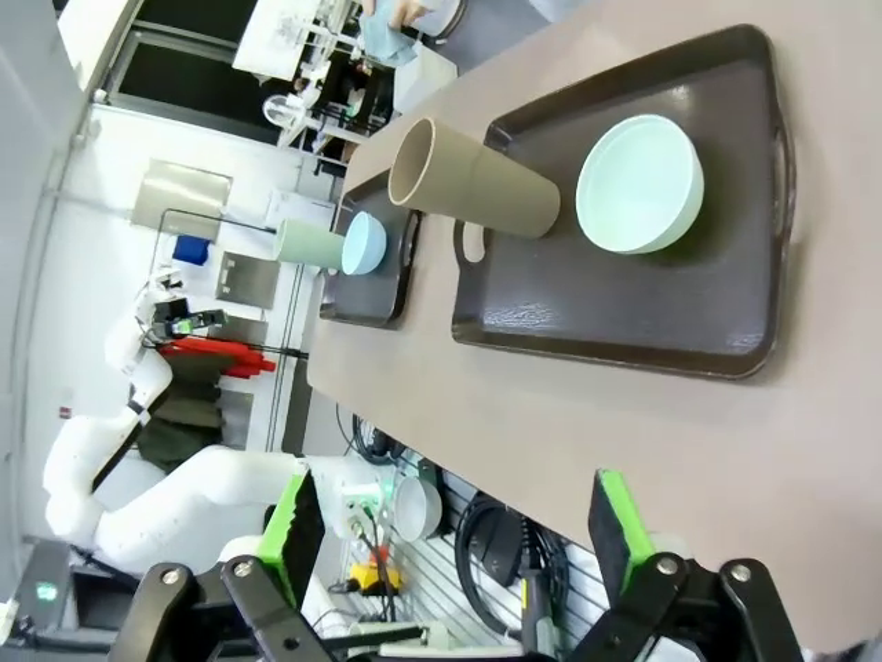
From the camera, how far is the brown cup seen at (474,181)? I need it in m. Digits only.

0.434

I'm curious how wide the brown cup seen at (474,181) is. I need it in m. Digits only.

0.074

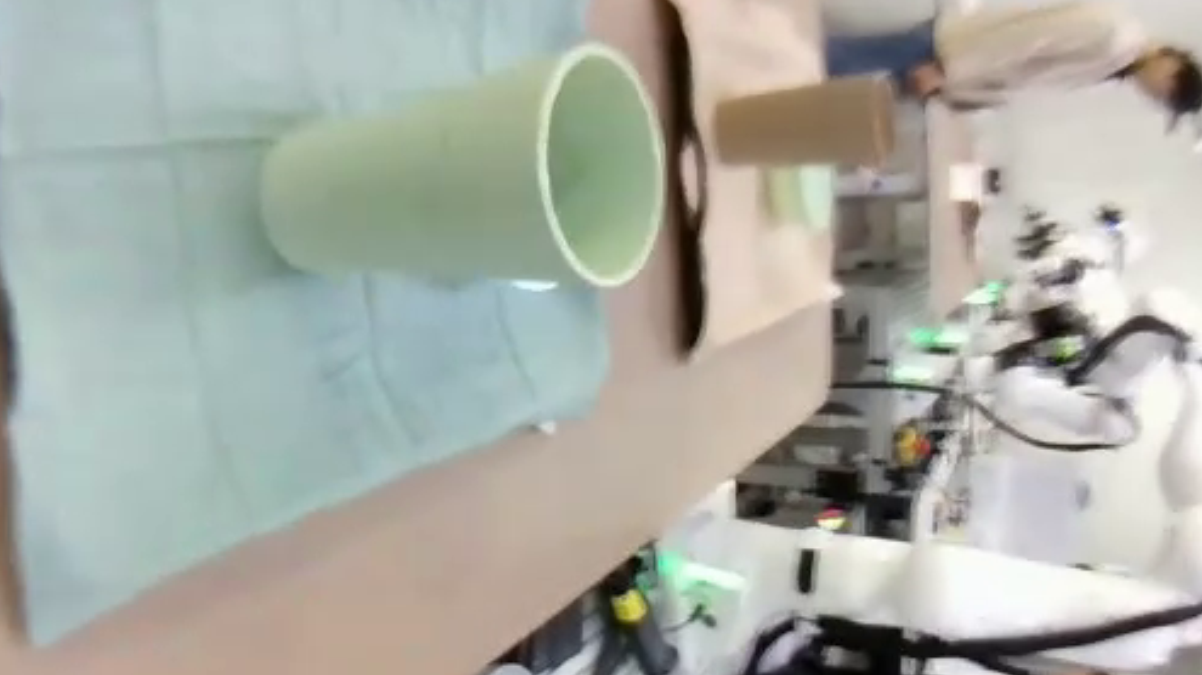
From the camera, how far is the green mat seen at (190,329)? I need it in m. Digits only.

0.335

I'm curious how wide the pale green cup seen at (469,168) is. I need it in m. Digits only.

0.071

